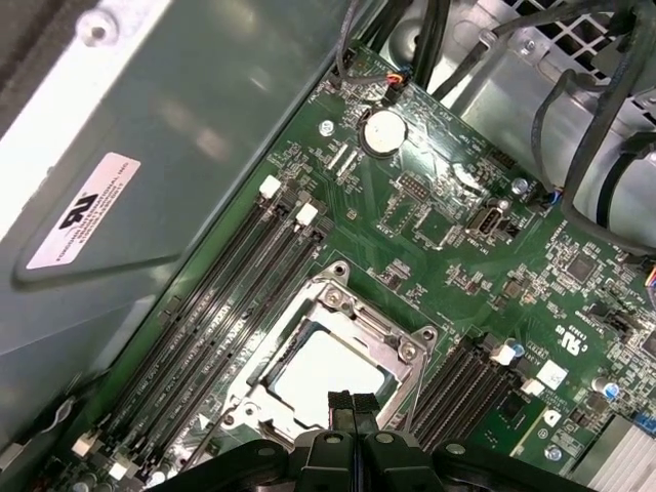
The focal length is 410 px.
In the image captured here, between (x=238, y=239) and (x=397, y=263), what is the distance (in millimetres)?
79

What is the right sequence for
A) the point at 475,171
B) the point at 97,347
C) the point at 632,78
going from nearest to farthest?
the point at 632,78, the point at 97,347, the point at 475,171

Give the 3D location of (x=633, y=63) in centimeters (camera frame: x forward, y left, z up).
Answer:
(13.0, -9.9, 6.1)

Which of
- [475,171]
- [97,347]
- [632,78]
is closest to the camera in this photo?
[632,78]

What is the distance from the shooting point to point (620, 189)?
21.7 centimetres

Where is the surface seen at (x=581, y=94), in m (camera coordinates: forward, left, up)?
(0.216, -0.137, 0.084)

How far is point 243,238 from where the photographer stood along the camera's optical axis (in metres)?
0.196

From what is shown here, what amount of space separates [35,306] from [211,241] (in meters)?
0.104

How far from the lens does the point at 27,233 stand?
0.075 meters

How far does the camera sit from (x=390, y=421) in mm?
204

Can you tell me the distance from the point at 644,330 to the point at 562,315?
0.045 meters

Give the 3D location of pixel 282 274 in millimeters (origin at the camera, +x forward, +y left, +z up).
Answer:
(199, 22, -11)

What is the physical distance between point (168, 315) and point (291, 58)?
0.131 meters

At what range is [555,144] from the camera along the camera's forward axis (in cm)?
21.6

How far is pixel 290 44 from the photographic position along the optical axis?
0.453 feet

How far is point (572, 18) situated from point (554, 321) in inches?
5.76

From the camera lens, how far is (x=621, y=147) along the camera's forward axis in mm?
215

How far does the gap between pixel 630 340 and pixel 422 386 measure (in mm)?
113

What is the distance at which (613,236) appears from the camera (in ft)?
0.654

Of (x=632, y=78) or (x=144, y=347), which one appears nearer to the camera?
(x=632, y=78)

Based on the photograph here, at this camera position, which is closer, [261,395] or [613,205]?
[261,395]

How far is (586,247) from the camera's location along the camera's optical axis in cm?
20.7

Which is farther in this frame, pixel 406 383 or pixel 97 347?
pixel 406 383
